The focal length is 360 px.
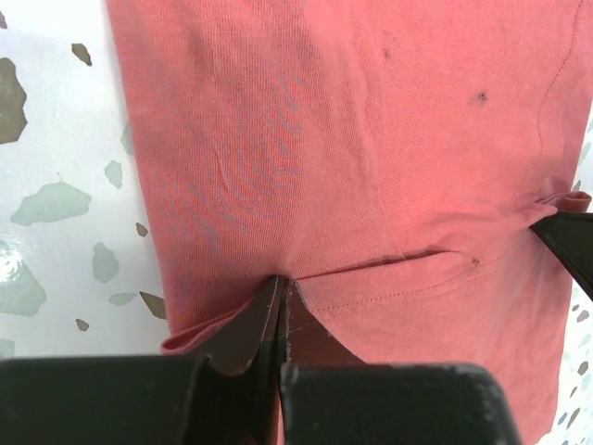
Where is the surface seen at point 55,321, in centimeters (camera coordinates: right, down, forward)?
(-8.2, 3.2, 11.8)

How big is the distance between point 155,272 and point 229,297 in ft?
0.094

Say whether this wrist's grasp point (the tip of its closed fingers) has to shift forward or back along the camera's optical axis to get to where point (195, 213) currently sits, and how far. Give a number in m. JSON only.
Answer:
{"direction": "back", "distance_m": 0.024}

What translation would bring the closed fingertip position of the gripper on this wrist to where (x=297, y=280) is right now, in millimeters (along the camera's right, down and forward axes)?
(6, -2, 2)

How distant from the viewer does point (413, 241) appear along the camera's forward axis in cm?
17.3

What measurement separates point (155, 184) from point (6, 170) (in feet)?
0.129

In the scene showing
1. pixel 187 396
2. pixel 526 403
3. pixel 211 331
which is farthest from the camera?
pixel 526 403

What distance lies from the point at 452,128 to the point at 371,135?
4.7 centimetres

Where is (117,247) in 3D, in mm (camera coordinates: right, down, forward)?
(-62, 8, 120)

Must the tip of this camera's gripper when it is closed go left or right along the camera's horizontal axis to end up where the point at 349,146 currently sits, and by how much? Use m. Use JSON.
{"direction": "right", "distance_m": 0.027}

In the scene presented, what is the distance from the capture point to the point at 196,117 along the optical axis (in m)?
0.118

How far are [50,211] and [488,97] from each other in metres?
0.188

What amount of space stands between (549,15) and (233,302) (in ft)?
0.666

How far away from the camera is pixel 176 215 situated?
0.403 feet

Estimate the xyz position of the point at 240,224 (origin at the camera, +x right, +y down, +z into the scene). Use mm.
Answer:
(-23, 0, 131)

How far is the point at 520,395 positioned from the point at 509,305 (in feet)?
0.297

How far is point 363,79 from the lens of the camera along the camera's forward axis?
139 mm

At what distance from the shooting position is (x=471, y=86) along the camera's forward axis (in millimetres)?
166

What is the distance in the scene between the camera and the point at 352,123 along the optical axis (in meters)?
0.142

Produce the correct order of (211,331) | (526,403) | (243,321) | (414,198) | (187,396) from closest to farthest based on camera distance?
(187,396), (243,321), (211,331), (414,198), (526,403)

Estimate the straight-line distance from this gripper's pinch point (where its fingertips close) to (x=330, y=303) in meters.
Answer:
0.027

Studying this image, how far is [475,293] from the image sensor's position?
20.7cm

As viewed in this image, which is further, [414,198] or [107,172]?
[414,198]

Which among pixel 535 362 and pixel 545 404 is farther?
pixel 545 404

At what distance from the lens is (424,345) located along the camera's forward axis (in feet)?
0.660

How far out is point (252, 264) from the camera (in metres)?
0.138
